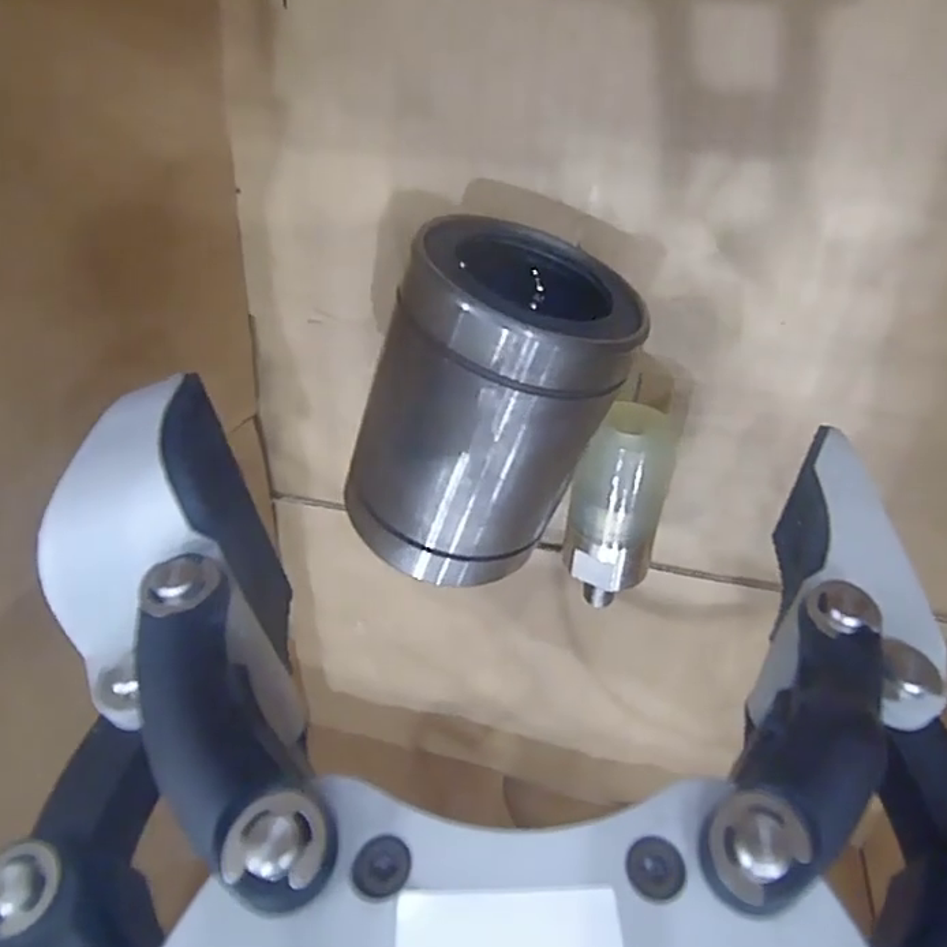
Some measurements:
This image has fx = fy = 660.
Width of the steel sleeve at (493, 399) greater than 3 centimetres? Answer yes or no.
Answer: yes
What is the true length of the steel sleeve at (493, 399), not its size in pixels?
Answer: 8.2 centimetres
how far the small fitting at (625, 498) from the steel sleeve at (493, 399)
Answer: 6.0 centimetres
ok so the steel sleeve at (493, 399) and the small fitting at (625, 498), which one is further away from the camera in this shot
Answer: the small fitting
